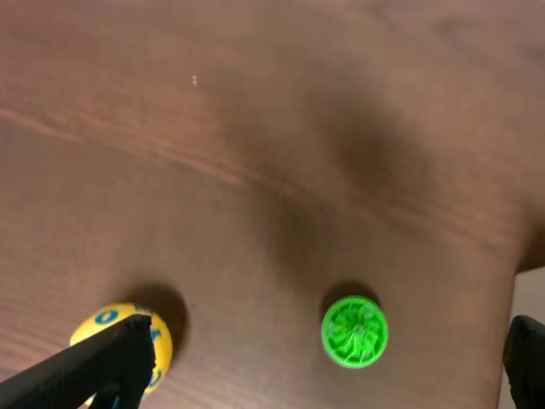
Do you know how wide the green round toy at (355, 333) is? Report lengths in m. Something like 0.051 m.
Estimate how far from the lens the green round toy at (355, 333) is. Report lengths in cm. Maybe 28.1 cm.
